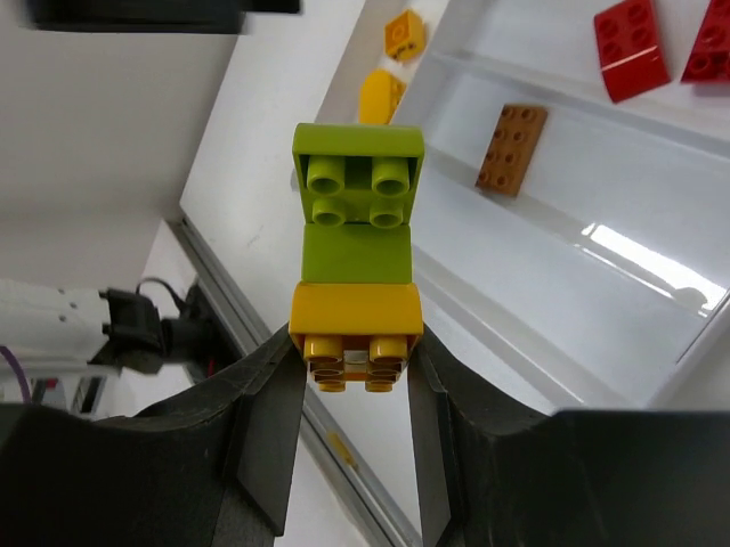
The lime green brick at pixel (348, 253) stays where it is. Does the orange-brown brick at pixel (520, 122) need to be moved left or right to reach it?
Left
If a person carried the orange-brown brick at pixel (520, 122) to the lime green brick at pixel (348, 253), would they be moving it farther from the camera or closer to the camera?
Closer
If the robot picked up the lime green brick at pixel (348, 253), which way would it have to carry it in the image to reach the orange-brown brick at pixel (520, 122), down or up?
Up
